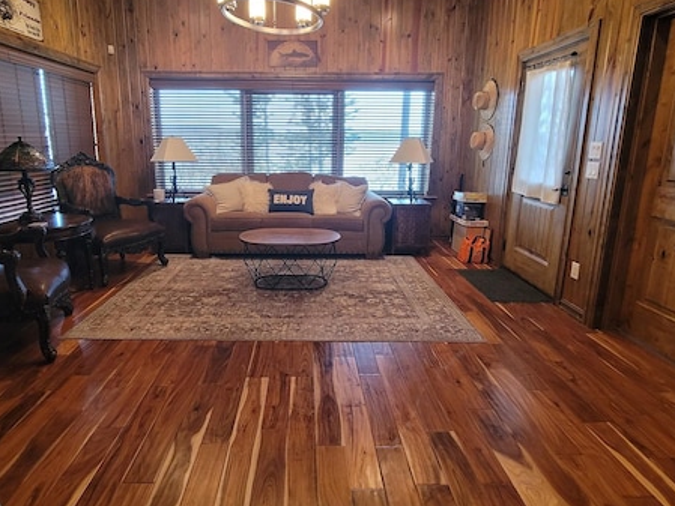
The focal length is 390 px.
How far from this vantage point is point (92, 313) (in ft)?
9.15

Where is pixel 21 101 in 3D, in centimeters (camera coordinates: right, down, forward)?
(-270, -130, 300)

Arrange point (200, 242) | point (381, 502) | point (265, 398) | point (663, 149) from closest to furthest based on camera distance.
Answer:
point (381, 502), point (265, 398), point (663, 149), point (200, 242)

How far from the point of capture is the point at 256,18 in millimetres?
2449

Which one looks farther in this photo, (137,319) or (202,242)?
(202,242)

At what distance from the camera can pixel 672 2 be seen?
215cm

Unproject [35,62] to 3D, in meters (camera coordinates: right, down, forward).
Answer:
(-2.68, -1.69, 3.09)

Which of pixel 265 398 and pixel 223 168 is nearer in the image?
pixel 265 398

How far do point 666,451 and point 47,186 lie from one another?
4.64 m

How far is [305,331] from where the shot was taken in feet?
8.67

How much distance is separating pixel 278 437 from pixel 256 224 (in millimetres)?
2722

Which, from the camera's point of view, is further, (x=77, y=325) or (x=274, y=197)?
(x=274, y=197)

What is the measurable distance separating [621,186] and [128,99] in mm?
4906

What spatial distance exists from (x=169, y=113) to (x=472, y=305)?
406cm

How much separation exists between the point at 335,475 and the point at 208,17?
15.4 ft

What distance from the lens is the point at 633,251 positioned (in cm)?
271

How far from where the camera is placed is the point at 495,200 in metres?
4.24

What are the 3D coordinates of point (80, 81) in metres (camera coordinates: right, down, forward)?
(-2.76, -1.84, 3.79)

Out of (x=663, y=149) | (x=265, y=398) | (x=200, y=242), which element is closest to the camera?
(x=265, y=398)

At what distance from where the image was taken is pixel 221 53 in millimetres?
4302

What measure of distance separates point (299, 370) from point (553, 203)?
97.5 inches

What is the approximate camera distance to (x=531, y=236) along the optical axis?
3.66 metres

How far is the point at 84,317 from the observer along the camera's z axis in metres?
2.72
